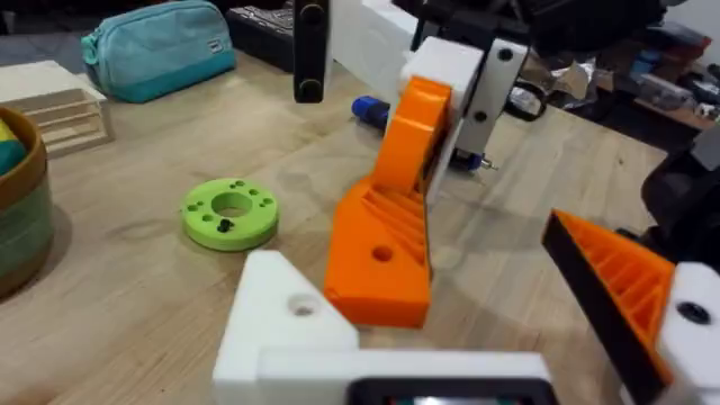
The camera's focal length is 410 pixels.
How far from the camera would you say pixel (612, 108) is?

62.2 inches

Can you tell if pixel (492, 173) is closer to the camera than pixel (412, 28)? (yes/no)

No

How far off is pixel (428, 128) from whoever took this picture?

6.6 inches

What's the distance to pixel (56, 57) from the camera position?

49.3 inches

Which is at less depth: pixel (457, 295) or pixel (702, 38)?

Pixel (457, 295)

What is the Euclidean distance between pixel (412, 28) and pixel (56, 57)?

55.7 inches

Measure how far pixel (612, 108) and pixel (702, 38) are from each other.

16.6 inches

